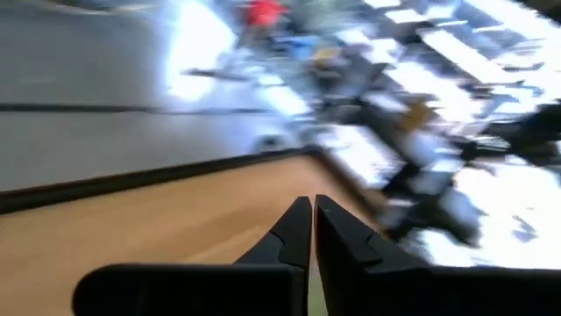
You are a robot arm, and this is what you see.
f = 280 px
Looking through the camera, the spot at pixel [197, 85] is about 2.6 m away.
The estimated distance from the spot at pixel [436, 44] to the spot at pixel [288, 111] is 1.7 m.
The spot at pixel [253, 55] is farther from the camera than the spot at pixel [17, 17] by 1.5 m.
